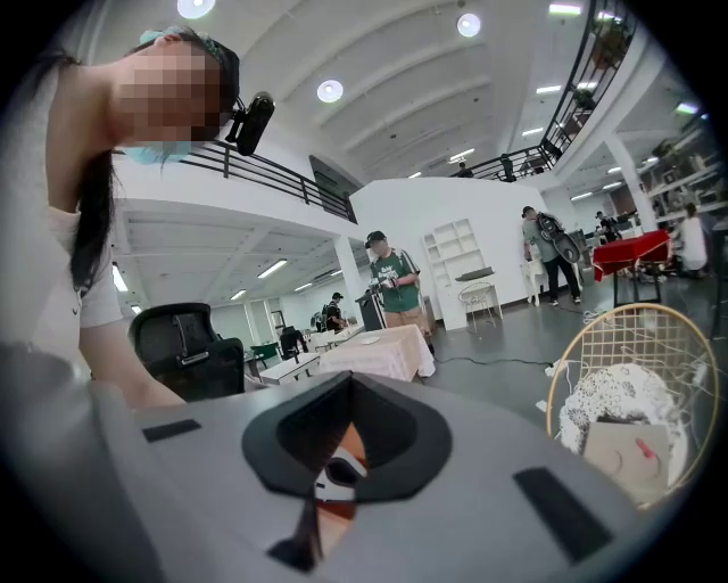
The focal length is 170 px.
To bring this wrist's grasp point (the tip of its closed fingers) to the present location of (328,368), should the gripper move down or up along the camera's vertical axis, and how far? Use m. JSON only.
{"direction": "down", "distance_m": 0.537}

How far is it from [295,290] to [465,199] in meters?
5.410

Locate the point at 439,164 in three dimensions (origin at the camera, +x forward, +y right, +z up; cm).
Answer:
(483.1, 292.9, 438.9)

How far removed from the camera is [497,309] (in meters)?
2.295

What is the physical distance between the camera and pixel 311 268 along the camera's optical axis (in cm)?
513.3

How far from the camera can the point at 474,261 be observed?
264.2 cm

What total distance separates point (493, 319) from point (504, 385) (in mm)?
1708

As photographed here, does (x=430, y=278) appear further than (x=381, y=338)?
Yes

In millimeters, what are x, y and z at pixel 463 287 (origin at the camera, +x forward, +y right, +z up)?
(2481, 1727, 56)

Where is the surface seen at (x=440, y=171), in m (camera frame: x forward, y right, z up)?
(5.083, 3.074, 4.301)

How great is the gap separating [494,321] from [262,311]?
5.888m

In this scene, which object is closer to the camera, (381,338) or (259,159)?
(381,338)

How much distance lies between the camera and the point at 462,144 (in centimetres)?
419.6

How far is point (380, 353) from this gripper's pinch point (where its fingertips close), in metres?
0.979

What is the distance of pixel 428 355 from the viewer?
1.401m

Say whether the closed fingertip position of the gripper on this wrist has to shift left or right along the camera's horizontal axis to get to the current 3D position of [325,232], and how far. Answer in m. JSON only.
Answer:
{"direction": "left", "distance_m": 0.521}

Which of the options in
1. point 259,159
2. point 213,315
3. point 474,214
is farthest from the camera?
point 213,315

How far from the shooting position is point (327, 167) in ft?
13.121

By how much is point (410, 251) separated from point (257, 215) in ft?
8.672

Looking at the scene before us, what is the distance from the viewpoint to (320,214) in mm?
2871

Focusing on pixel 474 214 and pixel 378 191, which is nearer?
pixel 474 214

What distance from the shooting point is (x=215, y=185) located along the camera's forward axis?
1.443 metres

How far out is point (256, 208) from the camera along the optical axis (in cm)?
188.3

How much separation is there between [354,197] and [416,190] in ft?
4.713

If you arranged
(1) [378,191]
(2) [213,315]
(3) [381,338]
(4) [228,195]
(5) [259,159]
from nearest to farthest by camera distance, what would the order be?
(3) [381,338] < (4) [228,195] < (5) [259,159] < (1) [378,191] < (2) [213,315]

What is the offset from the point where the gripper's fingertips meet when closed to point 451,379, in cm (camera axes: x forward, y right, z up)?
(120.8, 85.7, -73.5)

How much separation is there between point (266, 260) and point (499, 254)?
4716 millimetres
